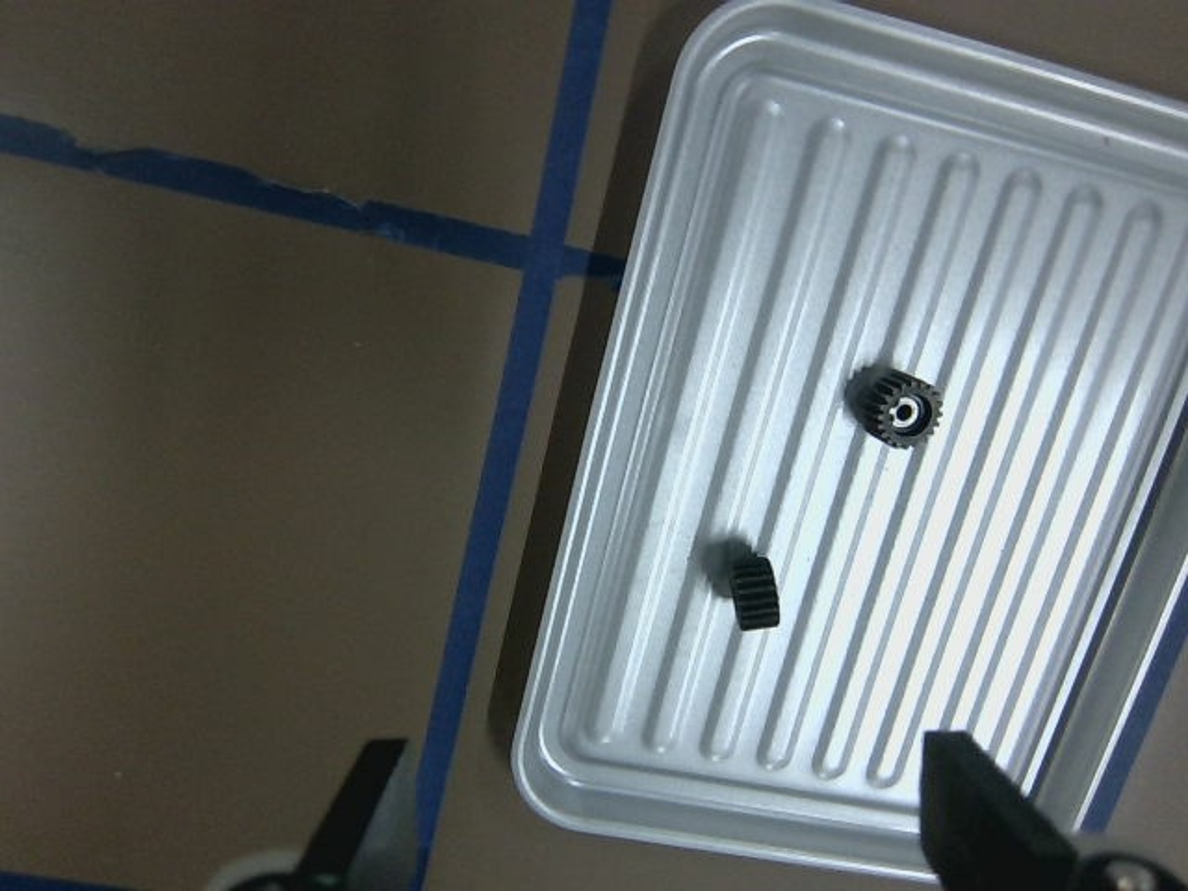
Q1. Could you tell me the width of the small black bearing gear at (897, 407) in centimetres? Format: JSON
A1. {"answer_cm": 2.6}

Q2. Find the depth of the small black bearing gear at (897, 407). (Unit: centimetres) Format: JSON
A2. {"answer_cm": 25.6}

